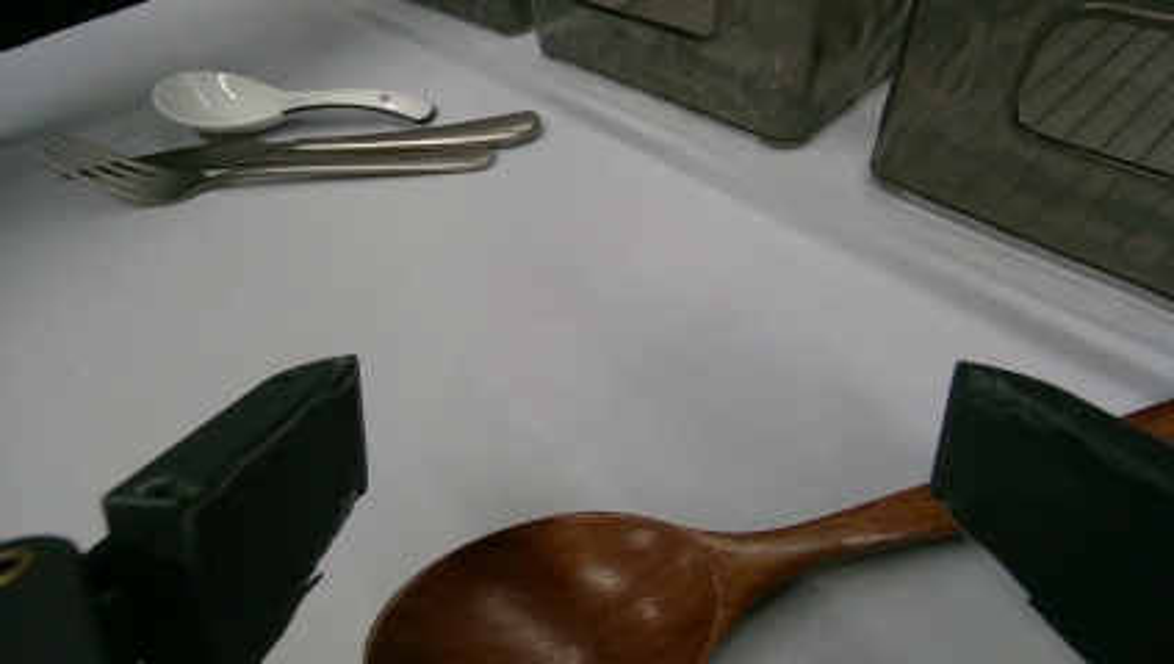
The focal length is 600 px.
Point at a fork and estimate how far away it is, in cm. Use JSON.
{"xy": [148, 186], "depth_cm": 25.9}
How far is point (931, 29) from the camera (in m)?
0.15
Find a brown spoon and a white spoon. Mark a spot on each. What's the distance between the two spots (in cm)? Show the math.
Brown spoon: at (593, 587), depth ≈ 11.6 cm
White spoon: at (217, 103), depth ≈ 27.8 cm
Offset in the image plane ≈ 23.3 cm
Depth offset = 27.8 - 11.6 = 16.2 cm
Distance = √(offset in the image plane² + depth offset²) = √(23.3² + 16.2²) = 28.4 cm
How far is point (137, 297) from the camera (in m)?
0.21
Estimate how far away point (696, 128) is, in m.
0.23
